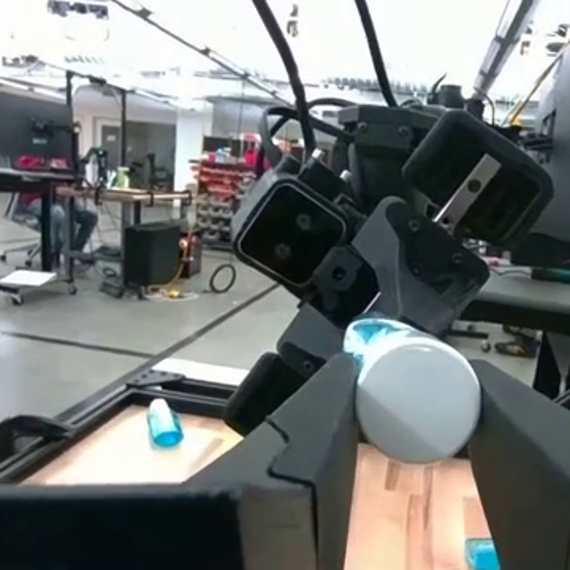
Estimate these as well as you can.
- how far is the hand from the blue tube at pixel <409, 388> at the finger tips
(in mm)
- Distance is 18 mm.
